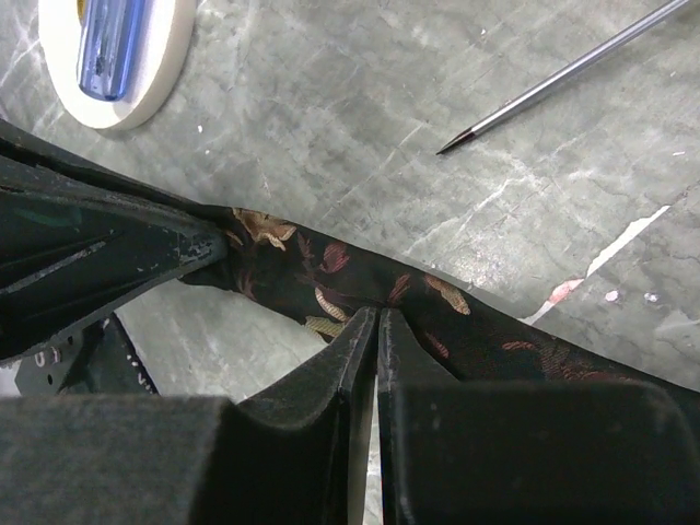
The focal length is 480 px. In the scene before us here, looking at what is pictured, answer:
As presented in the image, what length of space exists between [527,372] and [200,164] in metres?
0.160

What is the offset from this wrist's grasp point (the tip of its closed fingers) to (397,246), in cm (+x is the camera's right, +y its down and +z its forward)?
(0.6, -2.3, 0.5)

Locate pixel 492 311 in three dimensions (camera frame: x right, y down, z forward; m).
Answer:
(0.041, 0.014, 0.132)

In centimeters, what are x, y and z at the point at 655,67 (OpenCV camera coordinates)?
(7.3, -4.7, 10.6)

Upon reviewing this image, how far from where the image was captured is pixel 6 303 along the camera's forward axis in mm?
157

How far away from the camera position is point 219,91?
0.201m

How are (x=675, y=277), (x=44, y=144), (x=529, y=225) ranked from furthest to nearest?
(x=44, y=144), (x=529, y=225), (x=675, y=277)

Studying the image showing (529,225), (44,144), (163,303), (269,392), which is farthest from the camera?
(163,303)

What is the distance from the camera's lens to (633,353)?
0.372ft

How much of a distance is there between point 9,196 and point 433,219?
0.400 feet

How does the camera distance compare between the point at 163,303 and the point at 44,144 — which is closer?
the point at 44,144

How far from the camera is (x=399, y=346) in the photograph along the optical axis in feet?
0.349

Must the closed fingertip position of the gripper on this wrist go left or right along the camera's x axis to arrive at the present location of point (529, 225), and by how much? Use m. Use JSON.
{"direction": "right", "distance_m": 0.040}

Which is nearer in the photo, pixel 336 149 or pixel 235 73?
pixel 336 149

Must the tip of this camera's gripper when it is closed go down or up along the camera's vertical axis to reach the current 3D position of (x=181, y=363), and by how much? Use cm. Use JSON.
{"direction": "down", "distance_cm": 3.0}

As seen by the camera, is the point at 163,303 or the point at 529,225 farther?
the point at 163,303

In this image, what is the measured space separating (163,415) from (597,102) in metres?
0.121

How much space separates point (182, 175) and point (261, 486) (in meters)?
0.198

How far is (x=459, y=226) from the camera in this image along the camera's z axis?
140 mm

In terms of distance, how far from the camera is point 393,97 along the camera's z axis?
15.1cm

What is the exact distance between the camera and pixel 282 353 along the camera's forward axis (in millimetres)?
191

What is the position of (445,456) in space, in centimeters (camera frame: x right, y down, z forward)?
(0.6, 1.3, 3.1)

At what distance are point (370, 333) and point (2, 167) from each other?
110mm

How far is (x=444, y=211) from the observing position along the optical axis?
14.3 centimetres

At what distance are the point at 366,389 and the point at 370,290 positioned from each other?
4.4 cm

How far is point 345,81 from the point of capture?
16.2cm

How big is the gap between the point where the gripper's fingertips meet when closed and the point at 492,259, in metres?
0.040
